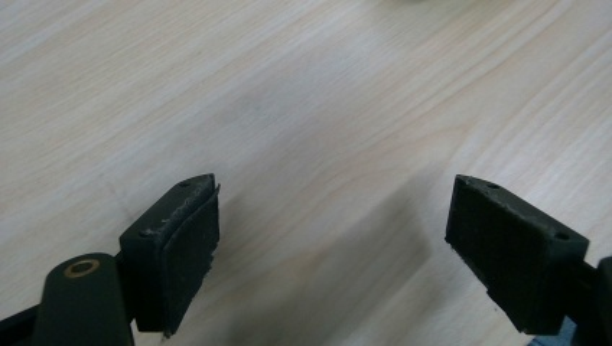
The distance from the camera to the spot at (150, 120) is 121 millimeters.
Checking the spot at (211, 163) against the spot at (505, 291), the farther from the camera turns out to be the spot at (211, 163).
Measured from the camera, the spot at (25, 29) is 125 millimeters away.
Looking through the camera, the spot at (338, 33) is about 130 millimeters away.
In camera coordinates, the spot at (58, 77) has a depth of 122 millimeters.
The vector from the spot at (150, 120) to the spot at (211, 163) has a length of 30 millimeters.
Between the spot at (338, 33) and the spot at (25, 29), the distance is 127 millimeters.
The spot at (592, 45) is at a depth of 134 millimeters.
